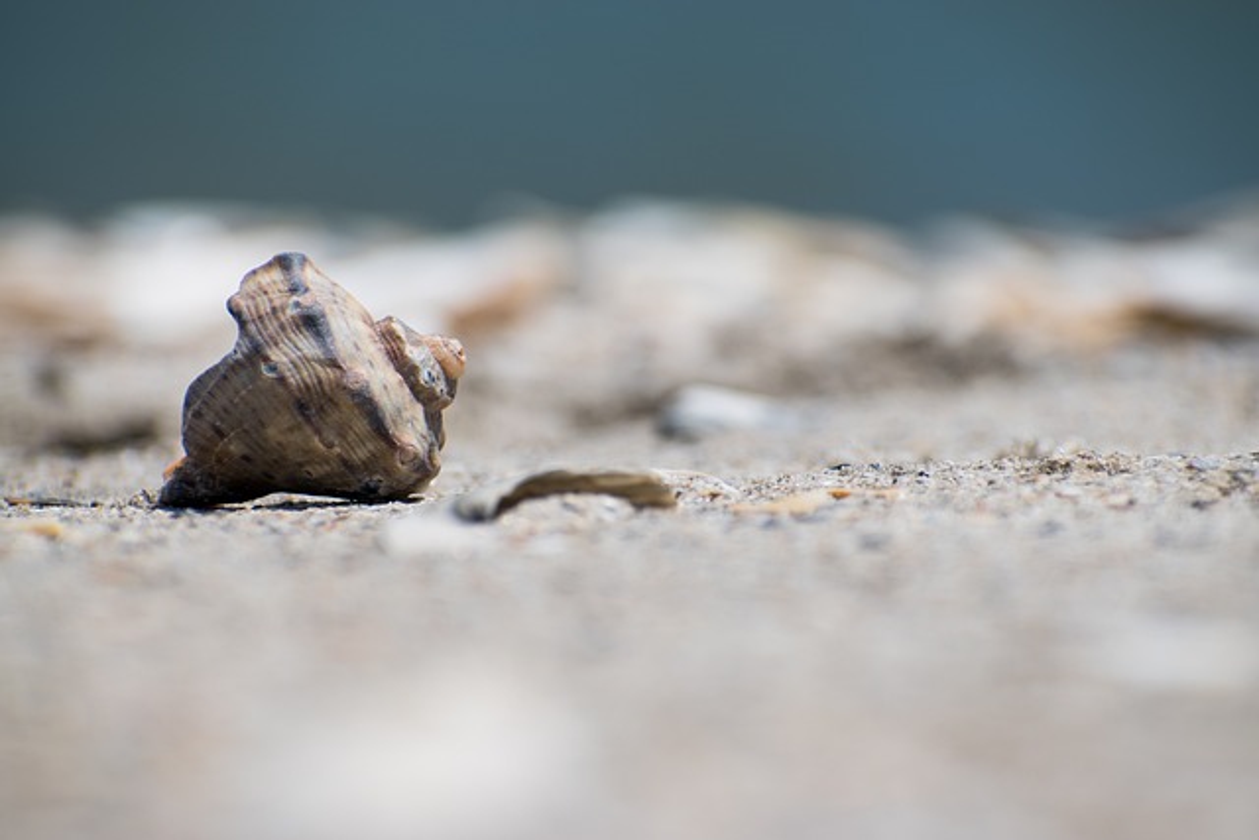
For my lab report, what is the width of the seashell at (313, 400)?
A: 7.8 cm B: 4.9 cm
B: 4.9 cm

